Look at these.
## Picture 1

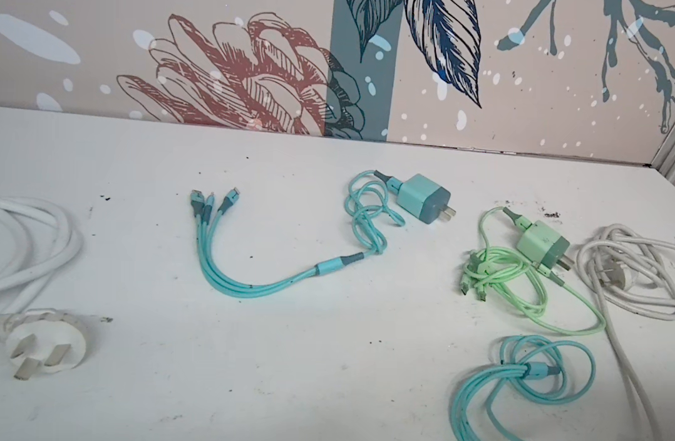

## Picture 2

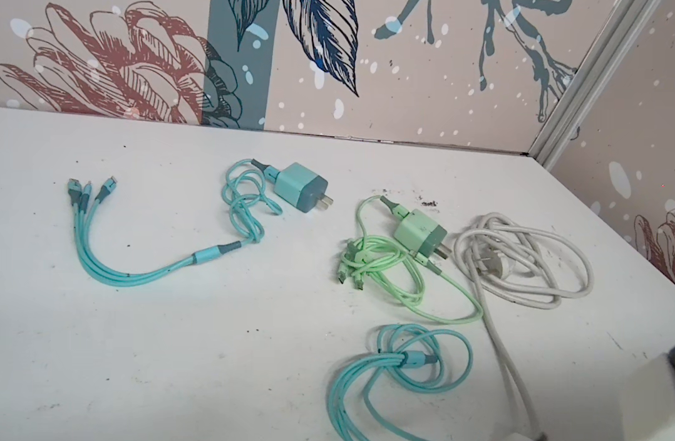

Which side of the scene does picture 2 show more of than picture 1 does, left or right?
Right.
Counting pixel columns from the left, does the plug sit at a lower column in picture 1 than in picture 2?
No.
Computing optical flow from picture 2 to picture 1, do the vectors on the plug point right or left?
Right.
